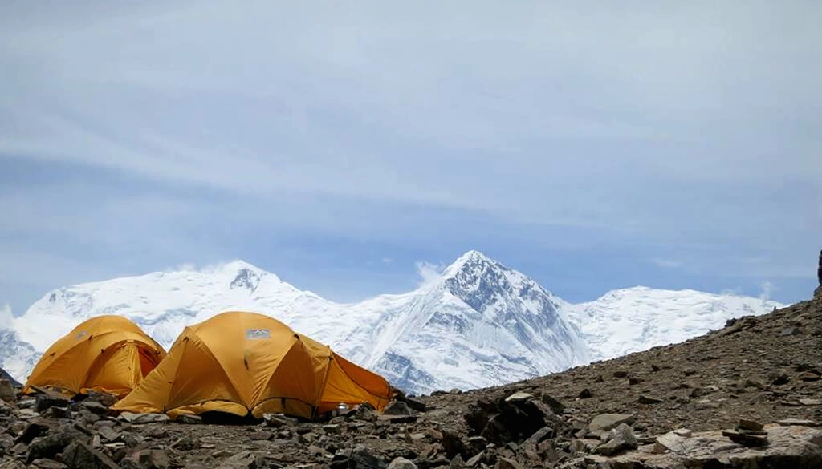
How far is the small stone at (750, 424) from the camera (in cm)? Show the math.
Edges: (737, 423), (763, 426)
Real size ~ 37.4 cm
Apparent size = sqrt((763 - 737)**2 + (426 - 423)**2) = 26 px
Focal length ~ 800 px
Depth = focal length * real size / apparent size = 800 * 37.4 / 26 = 1150.8 cm
